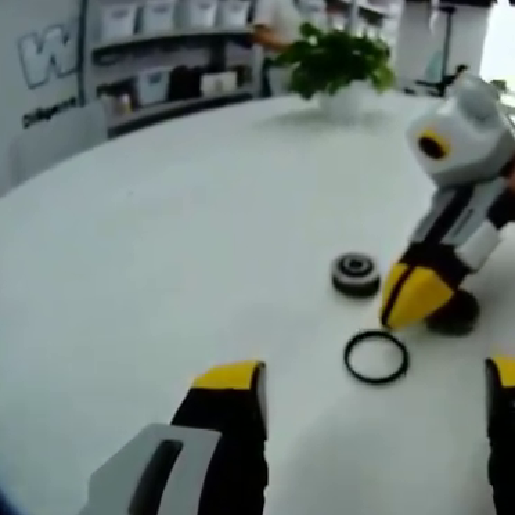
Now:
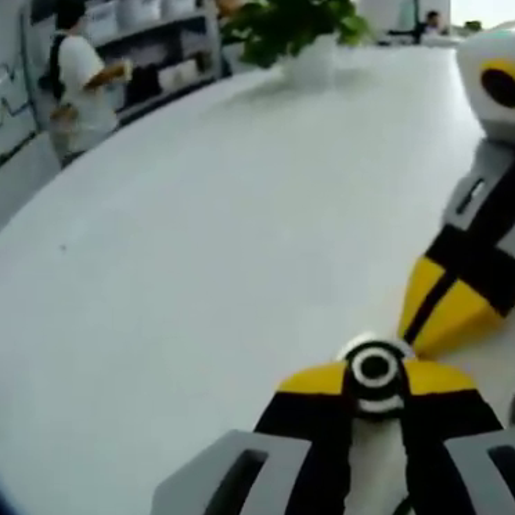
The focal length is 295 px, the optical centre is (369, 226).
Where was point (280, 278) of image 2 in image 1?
[307, 229]
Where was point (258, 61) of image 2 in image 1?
[300, 91]
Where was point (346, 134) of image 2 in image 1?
[362, 161]
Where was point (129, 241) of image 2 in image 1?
[195, 198]
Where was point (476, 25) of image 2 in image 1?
[501, 83]
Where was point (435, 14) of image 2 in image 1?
[465, 68]
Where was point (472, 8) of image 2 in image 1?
[501, 67]
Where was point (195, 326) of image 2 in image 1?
[249, 244]
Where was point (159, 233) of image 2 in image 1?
[222, 196]
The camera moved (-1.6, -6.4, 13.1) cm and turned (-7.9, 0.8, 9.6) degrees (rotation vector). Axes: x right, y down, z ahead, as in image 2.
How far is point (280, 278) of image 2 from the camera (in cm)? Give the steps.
Match in image 1: (307, 229)
Lens distortion: small
Corrected for the turn = (307, 229) rotated by (7.9, -0.8, -9.6) degrees = (300, 199)
Parallax in y = 199 - 278 = -79 px
Pixels from centre = 199 - 226 = -27 px
Depth = (focal length * move down - pixels from centre * move ahead) / parallax = (295 * (-6.4) - (-27) * 13.1) / (-79) = (-1888 - (-353.7)) / (-79) = -1534.3 / (-79) = 19.4 cm
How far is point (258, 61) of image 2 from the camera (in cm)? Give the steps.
Match in image 1: (300, 91)
Lens distortion: too large to triangulate
Depth by eye ~ 58.9 cm
